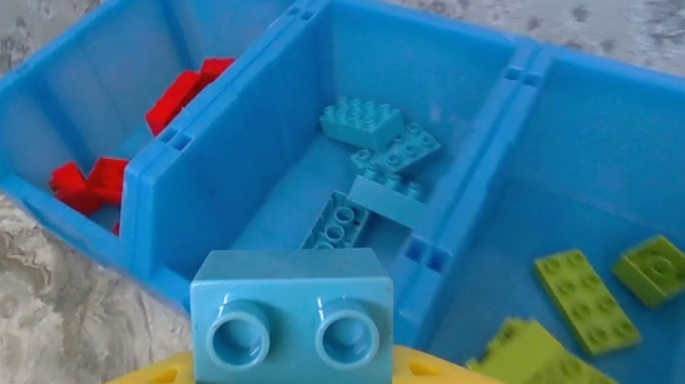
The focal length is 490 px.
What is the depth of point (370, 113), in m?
0.381
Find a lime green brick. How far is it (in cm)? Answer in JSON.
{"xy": [600, 324], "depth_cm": 29.0}
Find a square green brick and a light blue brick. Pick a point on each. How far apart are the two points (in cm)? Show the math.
Square green brick: at (569, 383), depth ≈ 26.3 cm
Light blue brick: at (293, 324), depth ≈ 7.6 cm
Gap across the image ≈ 17.4 cm
Depth gap = 26.3 − 7.6 = 18.7 cm
Straight-line distance = √(gap across the image² + depth gap²) = √(17.4² + 18.7²) = 25.5 cm
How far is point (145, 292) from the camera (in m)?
0.346
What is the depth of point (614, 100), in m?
0.286
